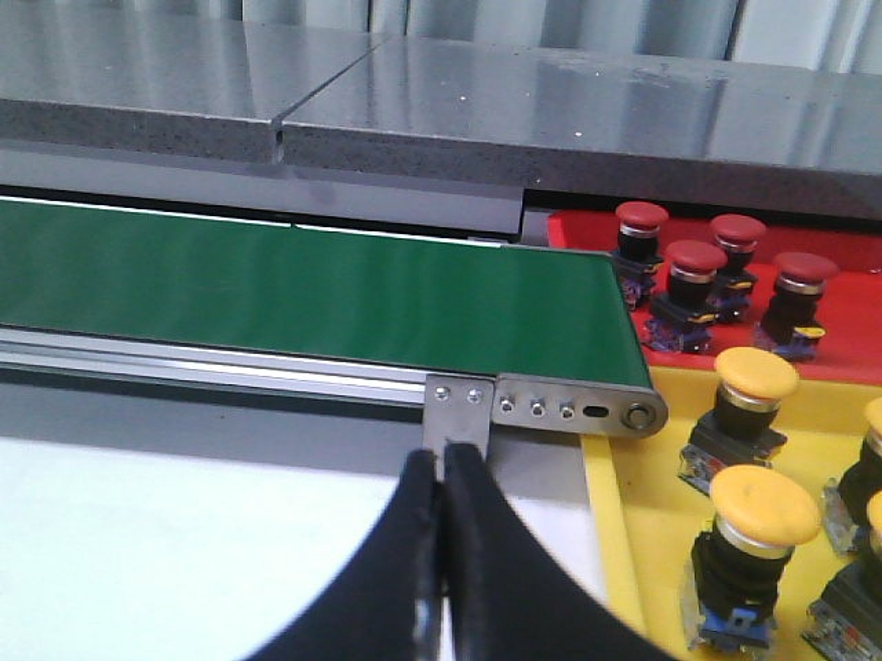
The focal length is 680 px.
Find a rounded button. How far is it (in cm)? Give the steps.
Location: (638, 214)
Opposite edges: (616, 215), (667, 215)
Size in pixels = 667 − 616 = 51 px
True size ≈ 3.6 cm
Distance = focal length × true size / size in pixels = 680 × 3.6 / 51 = 48.0 cm
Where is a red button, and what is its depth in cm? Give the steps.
Location: (804, 267)
Opposite edges: (779, 267), (838, 267)
Size in pixels = 838 − 779 = 59 px
True size ≈ 3.6 cm
Distance = focal length × true size / size in pixels = 680 × 3.6 / 59 = 41.5 cm
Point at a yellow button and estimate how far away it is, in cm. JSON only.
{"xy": [761, 501], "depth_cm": 25.5}
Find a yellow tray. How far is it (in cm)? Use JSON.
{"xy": [651, 515], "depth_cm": 34.4}
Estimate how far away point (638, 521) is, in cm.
34.0
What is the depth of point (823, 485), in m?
0.373
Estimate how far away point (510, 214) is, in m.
0.632
